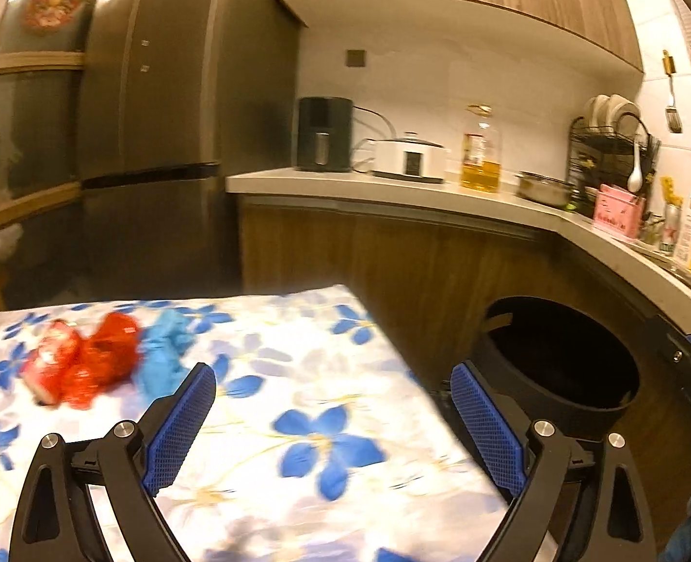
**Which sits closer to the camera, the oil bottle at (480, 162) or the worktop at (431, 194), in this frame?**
worktop

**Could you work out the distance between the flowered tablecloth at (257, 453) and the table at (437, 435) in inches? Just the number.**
6.7

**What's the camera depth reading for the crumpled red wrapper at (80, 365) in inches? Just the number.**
8.3

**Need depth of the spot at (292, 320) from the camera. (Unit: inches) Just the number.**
17.1

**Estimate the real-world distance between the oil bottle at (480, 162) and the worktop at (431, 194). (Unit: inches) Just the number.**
16.3

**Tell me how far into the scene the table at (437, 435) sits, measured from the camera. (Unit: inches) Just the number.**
10.1

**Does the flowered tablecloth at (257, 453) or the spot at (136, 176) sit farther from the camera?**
spot at (136, 176)

